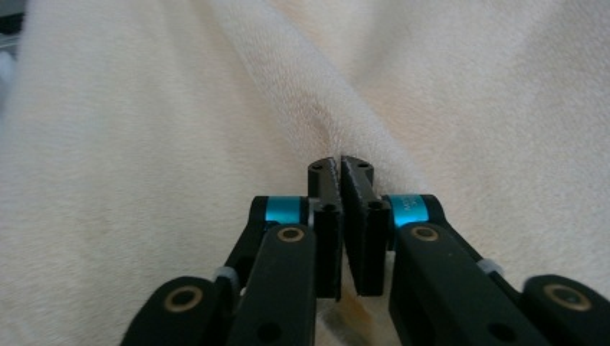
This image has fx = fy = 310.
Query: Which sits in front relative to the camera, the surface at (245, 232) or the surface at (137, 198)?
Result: The surface at (245, 232), it seems.
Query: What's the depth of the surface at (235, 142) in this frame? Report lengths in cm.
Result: 16.4 centimeters.
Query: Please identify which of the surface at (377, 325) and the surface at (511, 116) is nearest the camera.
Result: I'd say the surface at (377, 325).
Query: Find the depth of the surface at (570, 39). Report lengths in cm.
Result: It's roughly 16.3 centimeters from the lens.
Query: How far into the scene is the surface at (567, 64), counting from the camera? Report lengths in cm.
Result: The depth is 15.5 centimeters.
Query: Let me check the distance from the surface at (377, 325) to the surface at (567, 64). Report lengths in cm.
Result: Just about 16.0 centimeters.
